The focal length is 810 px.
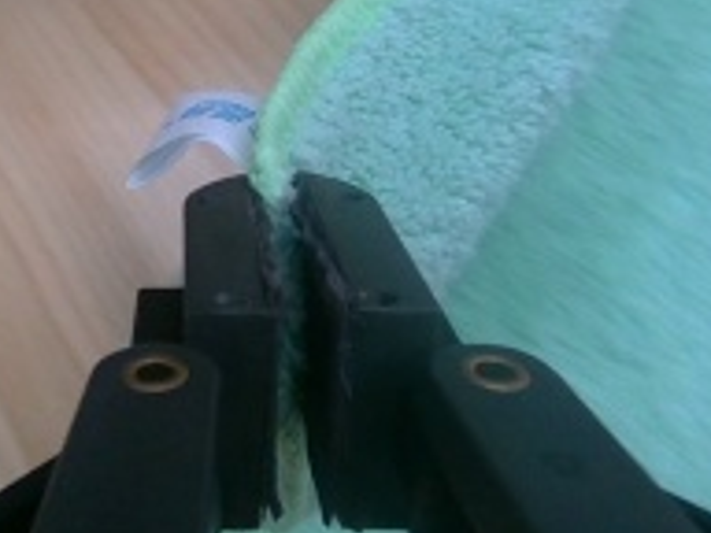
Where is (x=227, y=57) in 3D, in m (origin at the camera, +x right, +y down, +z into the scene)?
(-0.032, -0.052, 0.196)

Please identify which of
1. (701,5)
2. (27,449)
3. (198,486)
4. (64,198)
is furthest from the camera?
(701,5)

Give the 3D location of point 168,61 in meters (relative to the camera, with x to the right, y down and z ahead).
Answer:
(-0.047, -0.051, 0.194)

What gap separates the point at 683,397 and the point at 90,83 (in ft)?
0.476

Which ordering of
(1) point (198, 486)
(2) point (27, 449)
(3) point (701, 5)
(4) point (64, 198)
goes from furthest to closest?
(3) point (701, 5)
(4) point (64, 198)
(2) point (27, 449)
(1) point (198, 486)

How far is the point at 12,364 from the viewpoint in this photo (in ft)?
0.518

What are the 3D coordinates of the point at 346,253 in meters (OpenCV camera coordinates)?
(-0.001, -0.001, 0.084)

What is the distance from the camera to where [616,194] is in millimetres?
190

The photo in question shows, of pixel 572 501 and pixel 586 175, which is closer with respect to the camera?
pixel 572 501

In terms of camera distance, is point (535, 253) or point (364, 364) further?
point (535, 253)

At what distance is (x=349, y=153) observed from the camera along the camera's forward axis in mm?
115

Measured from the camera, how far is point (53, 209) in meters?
0.174

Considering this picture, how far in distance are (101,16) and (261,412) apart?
6.11 inches

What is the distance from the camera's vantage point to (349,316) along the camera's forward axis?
0.075 m

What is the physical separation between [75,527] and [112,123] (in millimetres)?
147

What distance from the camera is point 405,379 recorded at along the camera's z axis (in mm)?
77

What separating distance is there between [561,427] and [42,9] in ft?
0.592

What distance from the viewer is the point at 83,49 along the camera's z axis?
0.632 feet

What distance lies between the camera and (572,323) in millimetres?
176

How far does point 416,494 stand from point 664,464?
0.319ft

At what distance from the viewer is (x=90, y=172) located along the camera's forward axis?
0.179 meters

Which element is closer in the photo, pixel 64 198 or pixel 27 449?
pixel 27 449

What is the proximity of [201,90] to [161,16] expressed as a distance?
2.7 cm
